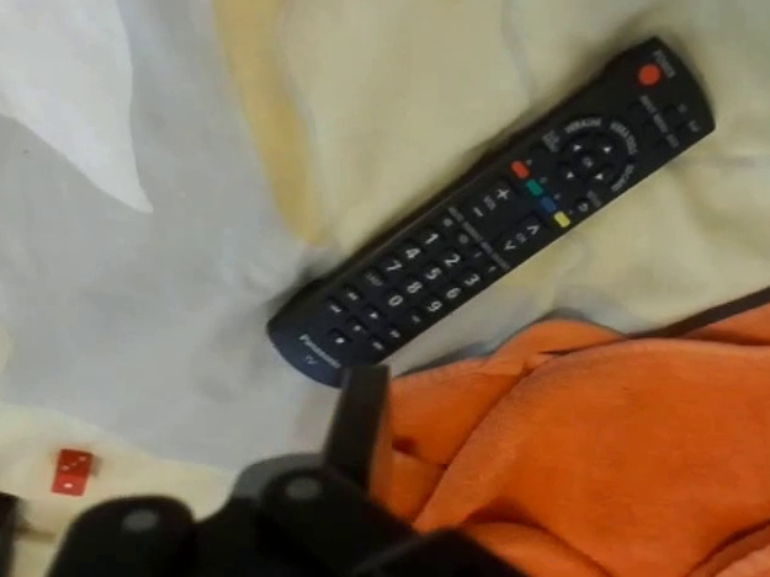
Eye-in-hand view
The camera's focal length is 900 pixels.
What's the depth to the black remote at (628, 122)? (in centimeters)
Roughly 36.6 centimeters
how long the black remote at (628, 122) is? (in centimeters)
Roughly 21.4 centimeters
